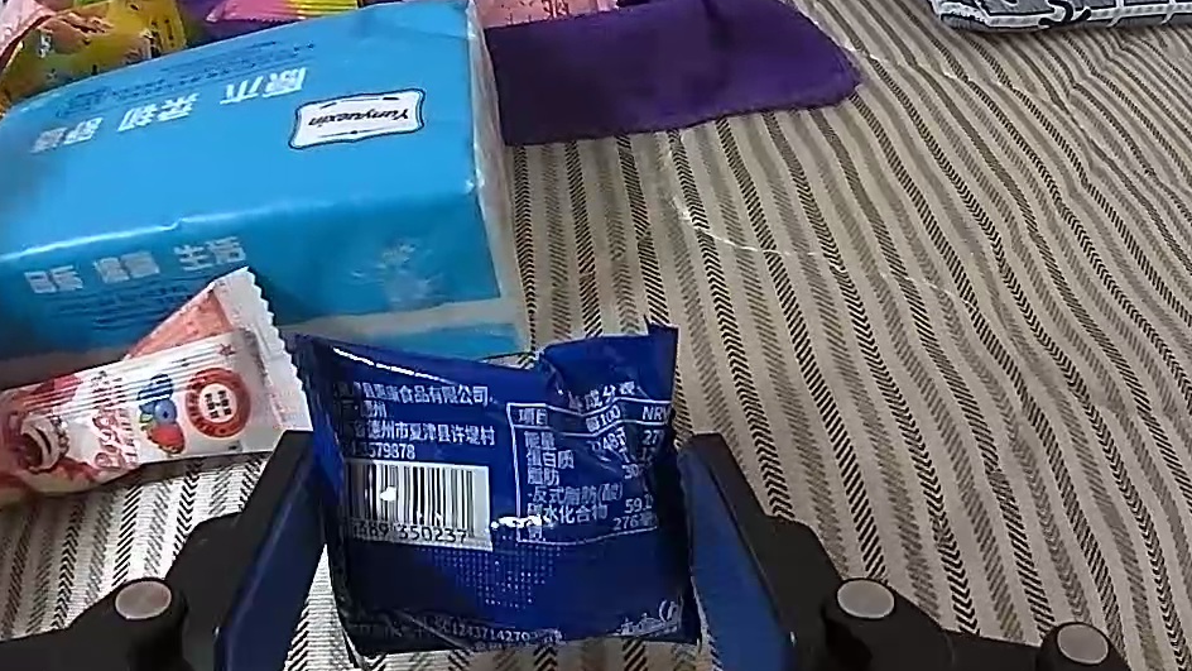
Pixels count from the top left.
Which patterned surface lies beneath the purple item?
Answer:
A striped fabric.
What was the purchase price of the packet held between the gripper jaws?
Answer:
The photo cannot show that.
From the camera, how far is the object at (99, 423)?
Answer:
15.3 cm.
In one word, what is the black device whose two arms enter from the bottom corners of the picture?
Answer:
Gripper
